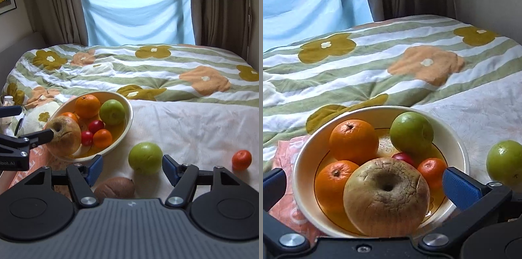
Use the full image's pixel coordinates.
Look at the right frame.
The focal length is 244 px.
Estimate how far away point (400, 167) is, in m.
0.198
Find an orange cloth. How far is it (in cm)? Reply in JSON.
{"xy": [285, 158], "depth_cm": 32.5}
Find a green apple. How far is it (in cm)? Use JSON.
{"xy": [411, 133], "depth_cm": 27.8}
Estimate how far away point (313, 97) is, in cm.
81.1
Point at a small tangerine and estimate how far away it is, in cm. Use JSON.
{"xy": [430, 170], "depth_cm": 24.5}
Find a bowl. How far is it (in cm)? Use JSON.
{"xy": [304, 164], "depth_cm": 28.7}
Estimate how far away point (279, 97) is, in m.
0.836
